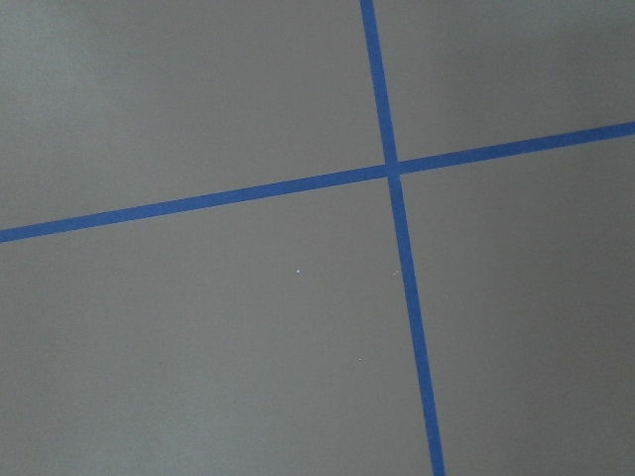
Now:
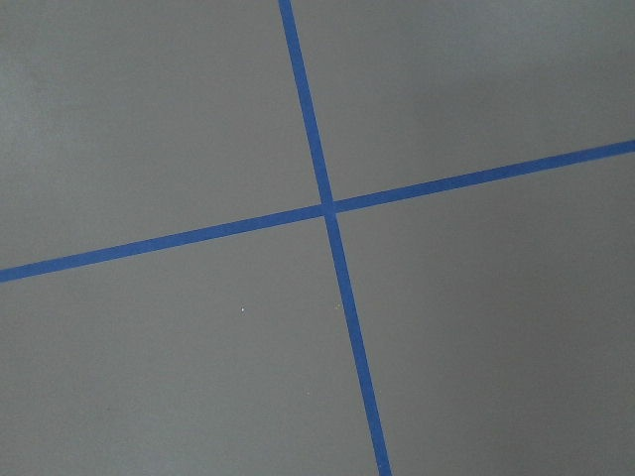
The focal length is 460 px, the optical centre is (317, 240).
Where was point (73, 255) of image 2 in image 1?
[131, 207]
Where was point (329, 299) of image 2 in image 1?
[388, 265]
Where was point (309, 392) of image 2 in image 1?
[362, 358]
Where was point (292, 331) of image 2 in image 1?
[348, 295]
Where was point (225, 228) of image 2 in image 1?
[284, 186]
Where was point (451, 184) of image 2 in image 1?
[526, 148]
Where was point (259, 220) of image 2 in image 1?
[319, 179]
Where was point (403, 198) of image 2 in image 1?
[473, 161]
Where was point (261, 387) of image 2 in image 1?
[314, 350]
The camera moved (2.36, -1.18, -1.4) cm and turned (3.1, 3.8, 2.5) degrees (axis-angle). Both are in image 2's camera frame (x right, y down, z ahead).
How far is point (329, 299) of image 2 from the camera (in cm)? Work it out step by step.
In image 1: (388, 265)
Lens distortion: small
Without the rotation = (388, 265) rotated by (-3.1, -3.8, -2.5) degrees = (359, 287)
Disparity in x = 359 - 329 = 30 px
Pixels from centre = 359 - 317 = 42 px
Depth = (focal length * move right - pixels from centre * move ahead) / disparity = (460 * 2.36 - 42 * (-1.4)) / 30 = (1085.6 - (-58.8)) / 30 = 1144.4 / 30 = 38.1 cm
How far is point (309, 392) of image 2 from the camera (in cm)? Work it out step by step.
In image 1: (362, 358)
Lens distortion: small
Without the rotation = (362, 358) rotated by (-3.1, -3.8, -2.5) degrees = (338, 383)
Disparity in x = 338 - 309 = 29 px
Pixels from centre = 338 - 317 = 21 px
Depth = (focal length * move right - pixels from centre * move ahead) / disparity = (460 * 2.36 - 21 * (-1.4)) / 29 = (1085.6 - (-29.4)) / 29 = 1115 / 29 = 38.4 cm
